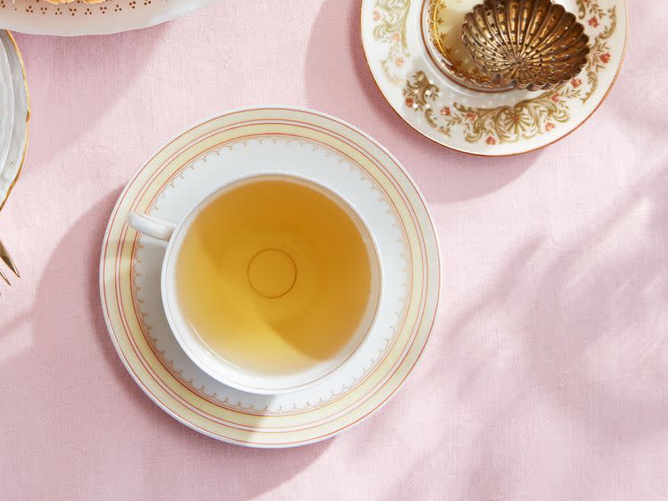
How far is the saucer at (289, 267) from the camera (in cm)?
118.5
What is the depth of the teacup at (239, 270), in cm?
117.9
